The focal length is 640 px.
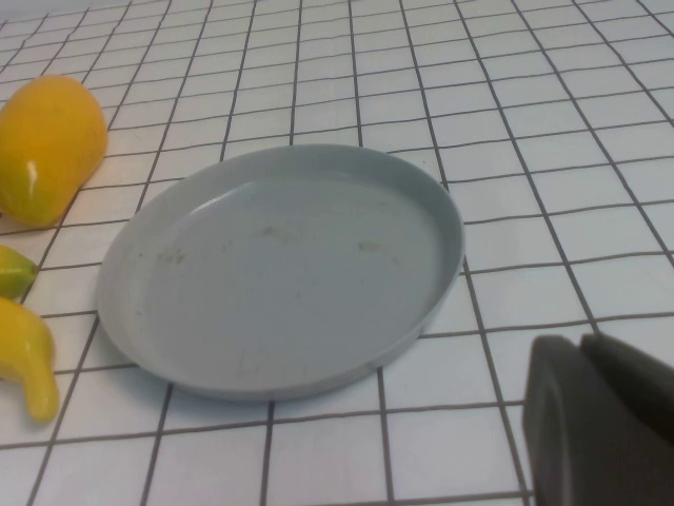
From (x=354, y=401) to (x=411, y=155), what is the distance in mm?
214

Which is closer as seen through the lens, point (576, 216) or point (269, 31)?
point (576, 216)

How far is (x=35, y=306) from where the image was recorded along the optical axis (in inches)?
14.86

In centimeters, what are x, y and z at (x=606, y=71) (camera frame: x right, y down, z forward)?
(21.2, -15.3, 50.4)

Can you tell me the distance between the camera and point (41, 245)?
0.42 metres

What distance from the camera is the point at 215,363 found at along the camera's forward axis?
1.046 ft

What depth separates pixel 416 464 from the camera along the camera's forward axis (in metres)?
0.27

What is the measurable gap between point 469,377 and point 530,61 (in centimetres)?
33.8

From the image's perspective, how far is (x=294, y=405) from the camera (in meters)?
0.30

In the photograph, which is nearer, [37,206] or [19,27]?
[37,206]

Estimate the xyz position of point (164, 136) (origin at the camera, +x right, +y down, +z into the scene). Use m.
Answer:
(-0.138, -0.106, 0.521)

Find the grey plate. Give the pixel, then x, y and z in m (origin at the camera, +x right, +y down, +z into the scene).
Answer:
(285,269), at (-0.028, 0.002, 0.364)

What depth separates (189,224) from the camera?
0.41 metres

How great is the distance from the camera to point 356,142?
0.48 m

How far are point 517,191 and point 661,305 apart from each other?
118 millimetres

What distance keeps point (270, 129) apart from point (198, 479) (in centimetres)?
30.6

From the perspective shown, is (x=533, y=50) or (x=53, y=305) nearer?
(x=53, y=305)

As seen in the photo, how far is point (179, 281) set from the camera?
1.208ft
